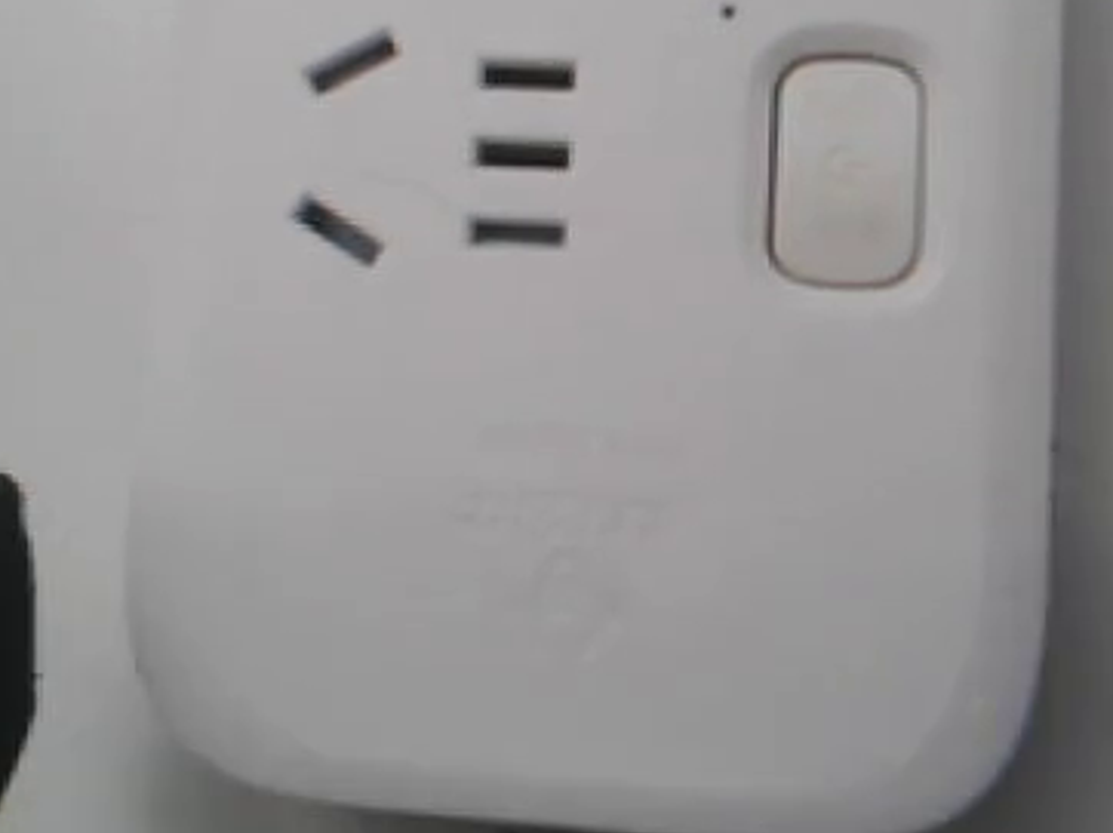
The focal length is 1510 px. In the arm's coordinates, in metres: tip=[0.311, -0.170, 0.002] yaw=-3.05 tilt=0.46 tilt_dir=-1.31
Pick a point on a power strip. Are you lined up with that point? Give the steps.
Power strip: pixel (594, 474)
Where the gripper would land: (592, 640)
Error right in the picture ~ 0.000 m
Error up in the picture ~ 0.014 m
Picture right, in the arm's axes = (cos(yaw), sin(yaw)) = (cos(-3.05), sin(-3.05)) = (-0.996, -0.091)
Picture up, in the arm's axes = (-sin(yaw), cos(yaw)) = (0.091, -0.996)
Move = error right * picture right + error up * picture up = 0.000 * (-0.996, -0.091) + 0.014 * (0.091, -0.996) = (0.001, -0.014) m
New position = tip + move = (0.311, -0.170) + (0.001, -0.014) = (0.312, -0.184) m
Distance to move = sqrt(0.001**2 + (-0.014)**2) = 0.014 m
Lined up (within 0.02 m)? 0.014 < 0.02, so yes
